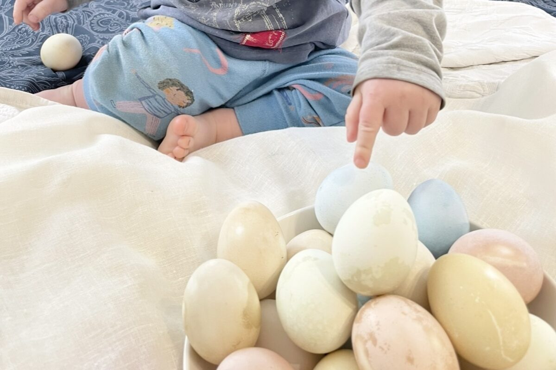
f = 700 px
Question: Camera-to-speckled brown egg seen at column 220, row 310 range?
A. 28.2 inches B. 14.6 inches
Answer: B.

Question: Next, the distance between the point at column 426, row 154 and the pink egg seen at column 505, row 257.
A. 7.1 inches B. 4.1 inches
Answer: A.

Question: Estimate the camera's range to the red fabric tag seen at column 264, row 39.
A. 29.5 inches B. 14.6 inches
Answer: A.

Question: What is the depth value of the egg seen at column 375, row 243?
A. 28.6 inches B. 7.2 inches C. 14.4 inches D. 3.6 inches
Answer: C.

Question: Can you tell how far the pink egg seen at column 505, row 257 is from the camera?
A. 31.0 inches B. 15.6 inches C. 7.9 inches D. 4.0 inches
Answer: B.

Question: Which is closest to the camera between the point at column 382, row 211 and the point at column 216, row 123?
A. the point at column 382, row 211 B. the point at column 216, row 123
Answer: A.

